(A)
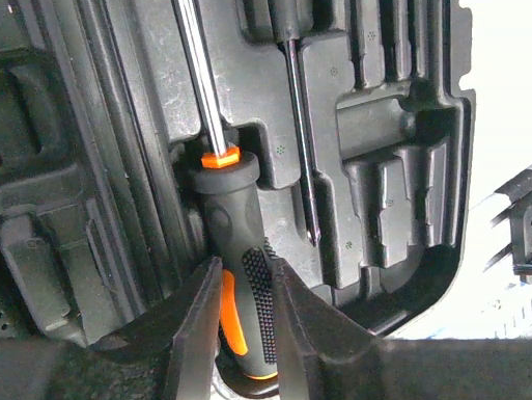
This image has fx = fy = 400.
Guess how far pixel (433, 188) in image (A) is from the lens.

It's 19.4 cm away.

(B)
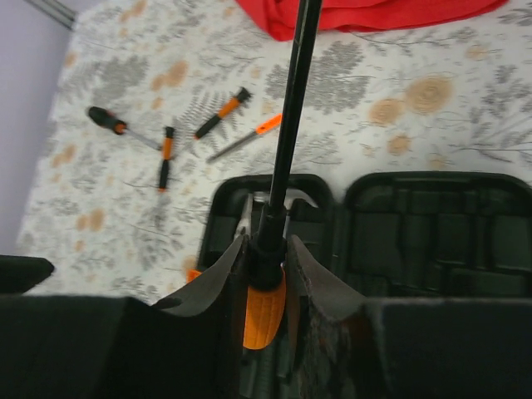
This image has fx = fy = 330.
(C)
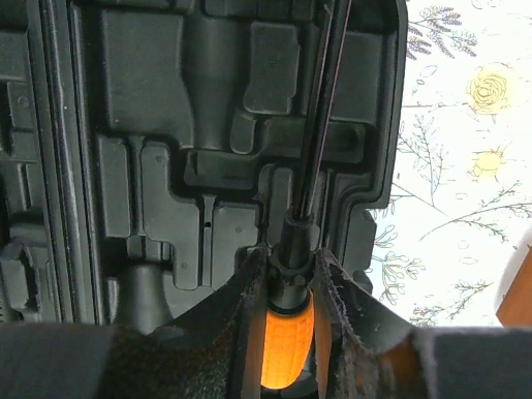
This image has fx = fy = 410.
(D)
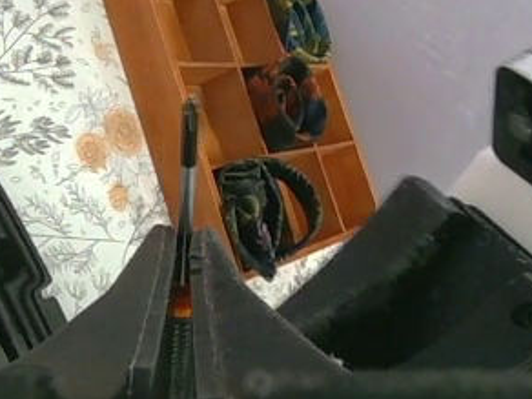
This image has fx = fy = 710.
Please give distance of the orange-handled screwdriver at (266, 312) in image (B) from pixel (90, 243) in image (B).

About 45.8 cm, straight-line.

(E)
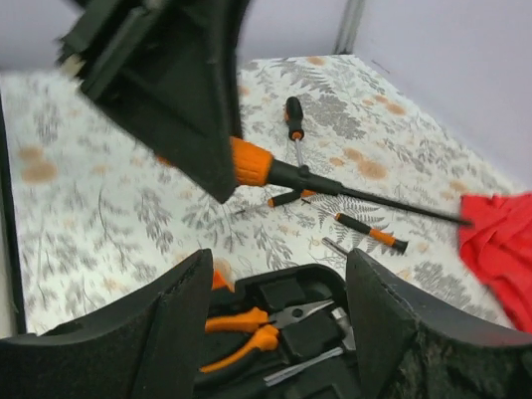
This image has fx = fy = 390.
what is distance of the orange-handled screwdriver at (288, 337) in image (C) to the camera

The camera is 14.8 cm from the orange-handled screwdriver at (288, 337) in image (C).

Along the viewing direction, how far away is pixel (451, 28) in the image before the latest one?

Roughly 71.2 cm from the viewpoint.

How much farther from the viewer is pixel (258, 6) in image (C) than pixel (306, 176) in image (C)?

Around 7.4 cm, I think.

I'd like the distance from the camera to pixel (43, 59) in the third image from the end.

Approximately 17.8 cm.

